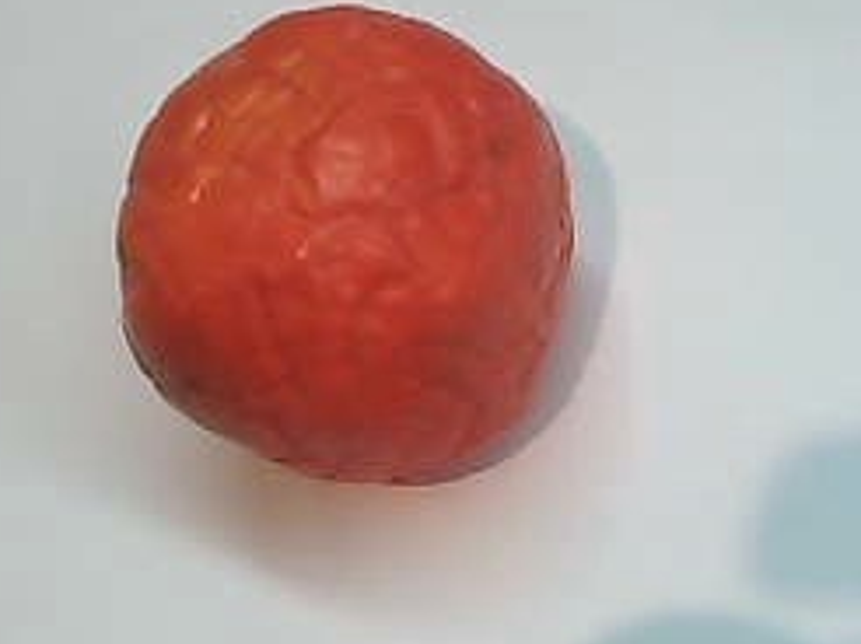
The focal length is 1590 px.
> How wide does the hand have to open to take the round orange-red fruit?
About 7.0 centimeters.
> So how far away from us is the round orange-red fruit in this picture?
Roughly 22.4 centimeters.
